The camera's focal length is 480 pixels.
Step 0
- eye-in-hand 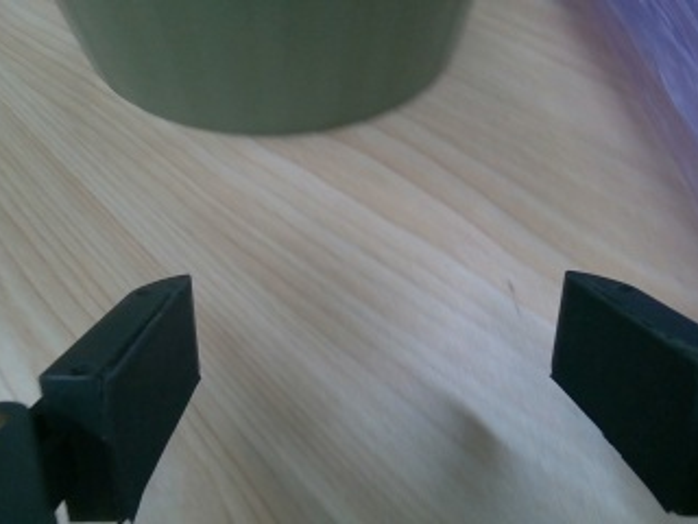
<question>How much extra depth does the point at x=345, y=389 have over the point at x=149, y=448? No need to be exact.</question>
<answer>5 cm</answer>
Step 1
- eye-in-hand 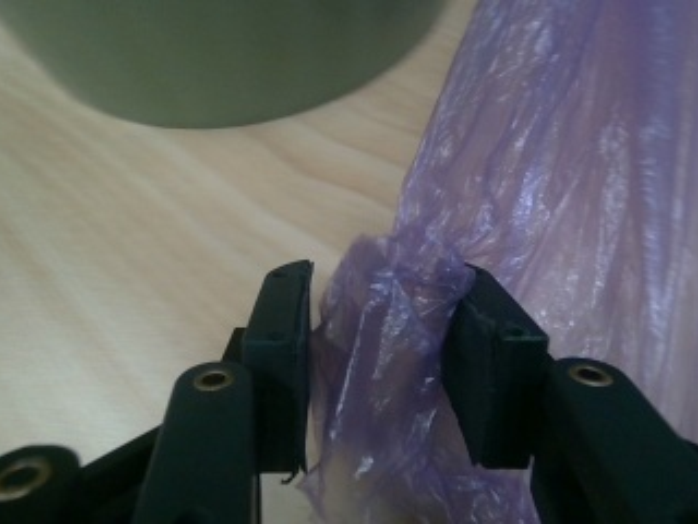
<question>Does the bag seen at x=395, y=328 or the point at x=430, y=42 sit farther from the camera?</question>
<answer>the point at x=430, y=42</answer>
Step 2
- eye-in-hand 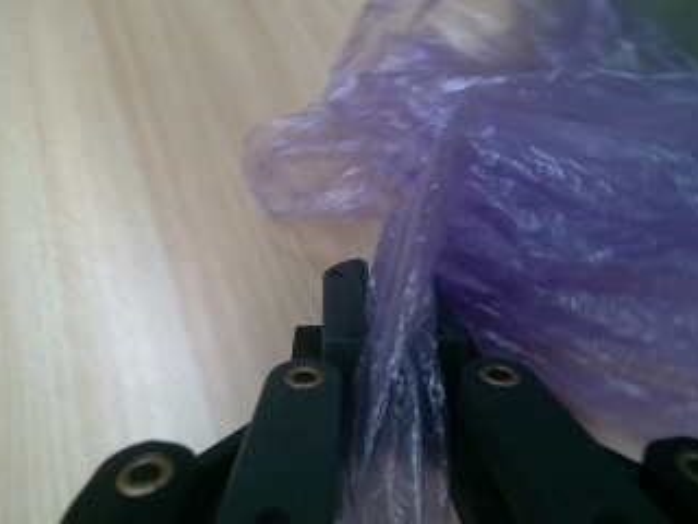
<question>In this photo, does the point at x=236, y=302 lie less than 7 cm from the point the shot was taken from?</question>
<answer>no</answer>
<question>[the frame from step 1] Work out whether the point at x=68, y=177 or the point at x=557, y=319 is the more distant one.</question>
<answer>the point at x=68, y=177</answer>
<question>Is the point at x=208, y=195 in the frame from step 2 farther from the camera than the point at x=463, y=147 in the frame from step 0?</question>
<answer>no</answer>
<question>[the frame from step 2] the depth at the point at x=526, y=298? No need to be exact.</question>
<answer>10 cm</answer>
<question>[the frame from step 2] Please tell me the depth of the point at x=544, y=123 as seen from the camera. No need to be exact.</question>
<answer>13 cm</answer>
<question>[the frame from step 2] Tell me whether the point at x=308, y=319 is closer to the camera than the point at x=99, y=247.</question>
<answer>yes</answer>
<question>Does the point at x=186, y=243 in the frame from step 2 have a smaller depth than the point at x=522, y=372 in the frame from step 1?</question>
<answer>no</answer>
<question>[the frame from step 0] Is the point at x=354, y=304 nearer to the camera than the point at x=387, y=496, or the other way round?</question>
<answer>the point at x=387, y=496</answer>
